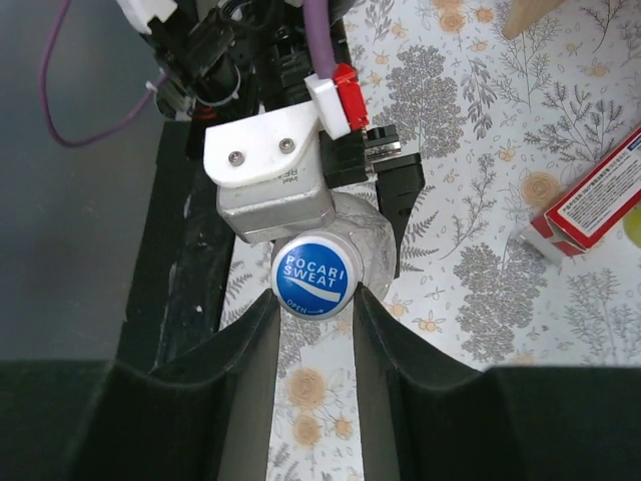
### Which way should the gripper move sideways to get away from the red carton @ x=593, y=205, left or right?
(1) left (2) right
1

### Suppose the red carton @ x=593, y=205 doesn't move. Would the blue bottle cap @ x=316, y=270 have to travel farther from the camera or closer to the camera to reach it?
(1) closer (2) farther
2

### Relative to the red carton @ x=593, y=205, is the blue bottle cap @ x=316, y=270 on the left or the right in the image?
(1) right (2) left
2

